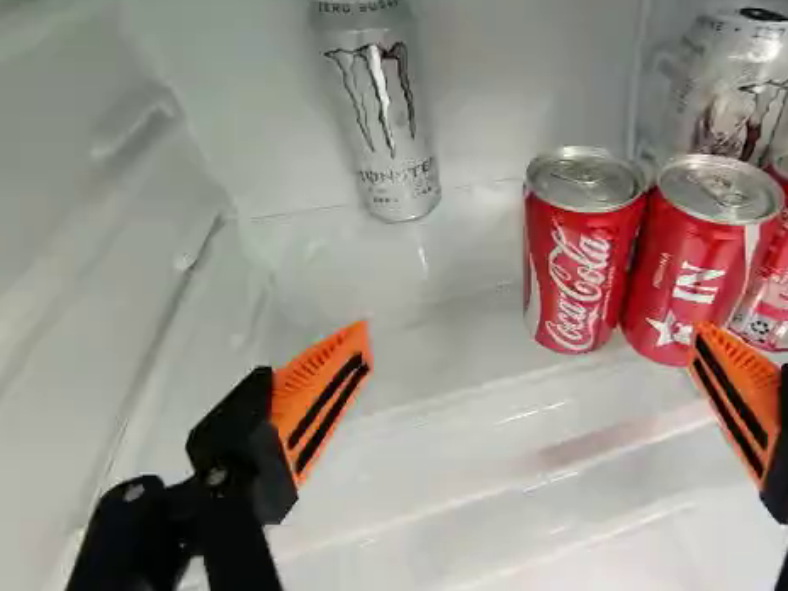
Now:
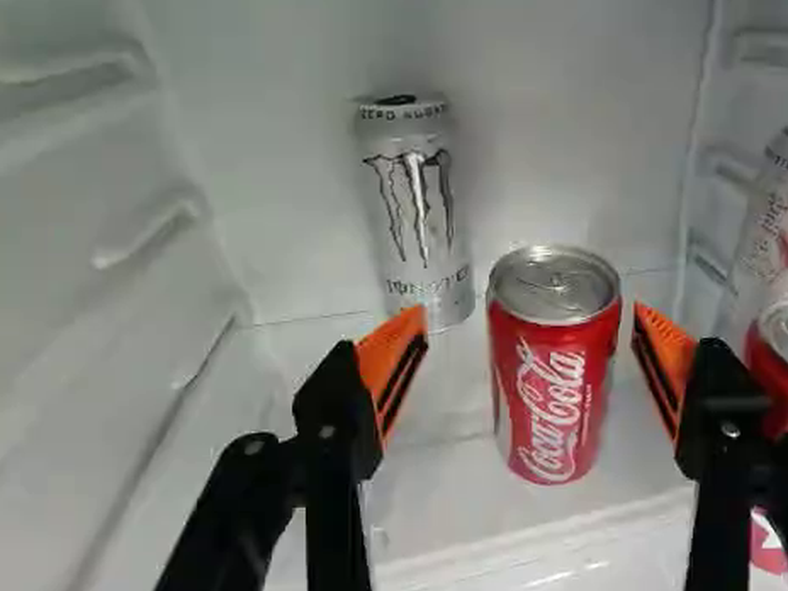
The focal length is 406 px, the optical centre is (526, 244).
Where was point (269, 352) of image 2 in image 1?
[257, 249]
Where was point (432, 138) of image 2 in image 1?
[388, 31]
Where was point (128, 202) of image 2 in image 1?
[109, 100]
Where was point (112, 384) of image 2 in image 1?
[128, 259]
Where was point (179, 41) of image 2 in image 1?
out of view
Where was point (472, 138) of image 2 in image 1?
[428, 34]
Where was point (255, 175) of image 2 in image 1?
[221, 75]
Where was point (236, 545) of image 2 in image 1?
on the gripper
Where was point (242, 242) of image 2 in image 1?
[217, 142]
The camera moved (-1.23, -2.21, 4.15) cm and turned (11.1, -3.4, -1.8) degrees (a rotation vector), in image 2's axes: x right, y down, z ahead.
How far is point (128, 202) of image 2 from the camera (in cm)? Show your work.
Same point in image 1: (109, 100)
Lens distortion: too large to triangulate
Estimated depth ≈ 21.2 cm
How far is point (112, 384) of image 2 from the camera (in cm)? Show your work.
Same point in image 1: (128, 259)
Lens distortion: too large to triangulate
Estimated depth ≈ 19.0 cm
